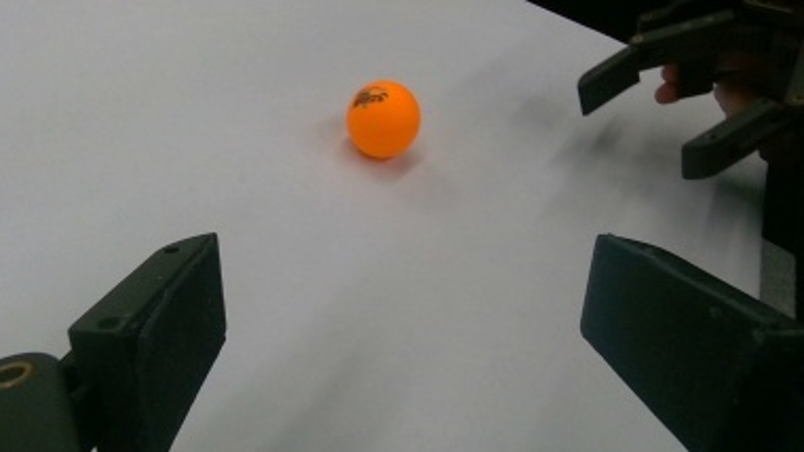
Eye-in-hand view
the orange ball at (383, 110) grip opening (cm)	3.7
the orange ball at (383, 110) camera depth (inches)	9.0
